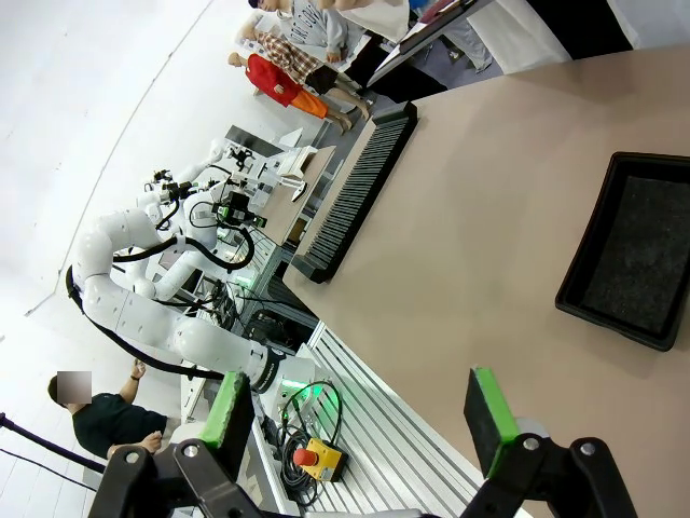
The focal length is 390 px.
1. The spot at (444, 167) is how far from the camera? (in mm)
689 mm
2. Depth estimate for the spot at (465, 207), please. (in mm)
587 mm
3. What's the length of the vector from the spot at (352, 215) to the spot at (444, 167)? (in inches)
10.5 in
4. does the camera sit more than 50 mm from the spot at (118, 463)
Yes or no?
yes
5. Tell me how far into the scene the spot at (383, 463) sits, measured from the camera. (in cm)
67.9 cm
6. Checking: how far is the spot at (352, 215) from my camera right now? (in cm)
88.3 cm
